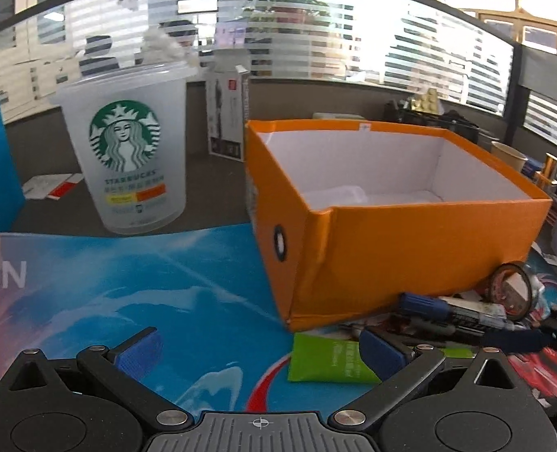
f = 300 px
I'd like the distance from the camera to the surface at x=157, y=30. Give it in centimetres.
Around 39.7 cm
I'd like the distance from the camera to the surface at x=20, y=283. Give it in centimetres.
Around 22.1 cm
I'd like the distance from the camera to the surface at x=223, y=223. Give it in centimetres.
Around 33.3 cm
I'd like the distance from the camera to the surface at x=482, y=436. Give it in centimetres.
Around 4.2 cm
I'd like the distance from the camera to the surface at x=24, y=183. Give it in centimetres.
Around 44.0 cm
